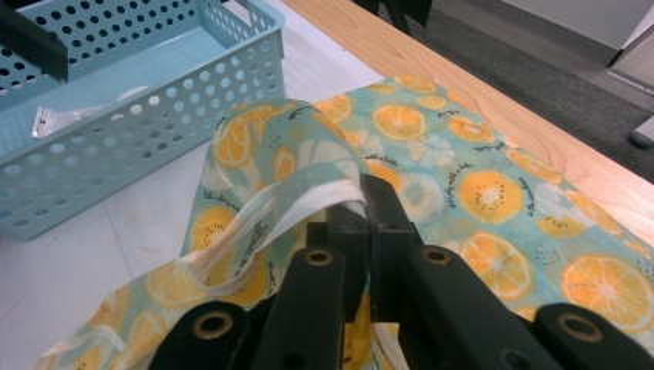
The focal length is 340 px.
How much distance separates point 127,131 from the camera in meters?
0.26

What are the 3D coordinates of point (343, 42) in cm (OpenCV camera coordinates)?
(2.2, -18.5, 43.7)

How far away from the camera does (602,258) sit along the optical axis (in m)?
0.24

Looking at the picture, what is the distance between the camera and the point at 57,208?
0.890 feet

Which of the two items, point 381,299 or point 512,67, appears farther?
point 512,67

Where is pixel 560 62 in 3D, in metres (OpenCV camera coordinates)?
(0.918, -0.478, 1.302)

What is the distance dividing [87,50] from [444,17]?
153.2 centimetres

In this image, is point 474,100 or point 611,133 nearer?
point 474,100

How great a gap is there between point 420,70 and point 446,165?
0.17 m

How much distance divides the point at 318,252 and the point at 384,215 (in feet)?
0.07

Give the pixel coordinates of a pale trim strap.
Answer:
(300,207)

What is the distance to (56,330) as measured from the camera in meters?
0.24

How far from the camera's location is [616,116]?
114.4 centimetres

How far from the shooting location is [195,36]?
42.9 cm

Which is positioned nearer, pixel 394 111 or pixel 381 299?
pixel 381 299

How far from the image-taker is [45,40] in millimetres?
180

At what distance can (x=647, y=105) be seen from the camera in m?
1.16
